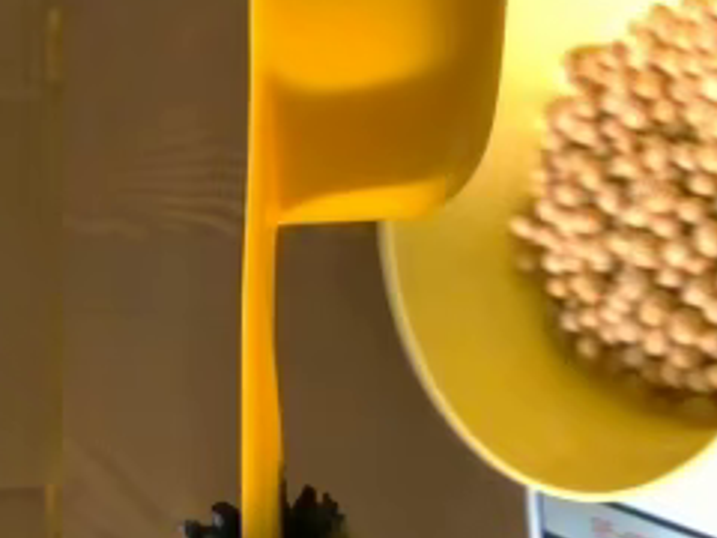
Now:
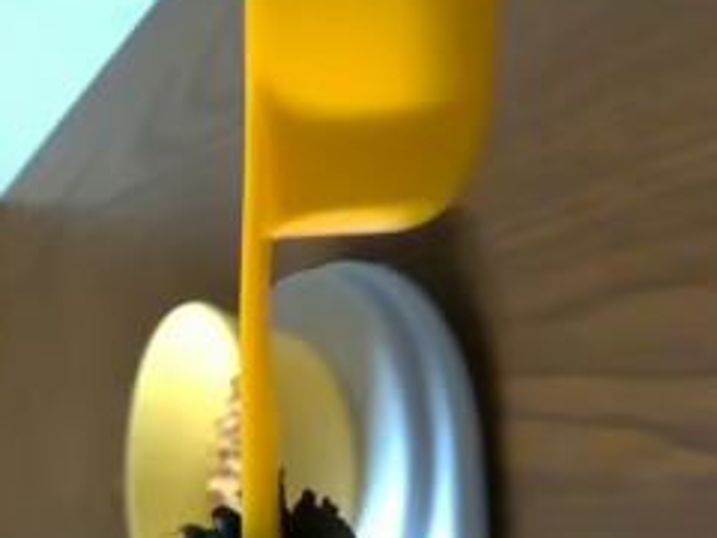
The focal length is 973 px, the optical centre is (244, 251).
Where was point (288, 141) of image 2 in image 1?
moved
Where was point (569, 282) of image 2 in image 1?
out of view
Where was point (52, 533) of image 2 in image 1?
[155, 270]
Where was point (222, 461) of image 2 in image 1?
[539, 186]
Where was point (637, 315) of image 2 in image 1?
out of view
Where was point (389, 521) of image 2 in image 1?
out of view
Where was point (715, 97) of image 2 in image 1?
out of view
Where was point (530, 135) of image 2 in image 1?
out of view
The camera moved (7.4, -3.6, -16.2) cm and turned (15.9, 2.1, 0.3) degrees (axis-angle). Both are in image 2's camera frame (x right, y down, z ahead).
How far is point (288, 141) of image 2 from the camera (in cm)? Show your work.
Same point in image 1: it moved, so can't triangulate
Depth by eye ~ 11.4 cm
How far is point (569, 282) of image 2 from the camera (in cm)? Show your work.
Same point in image 1: out of view, so can't triangulate
Depth by eye ~ 30.7 cm
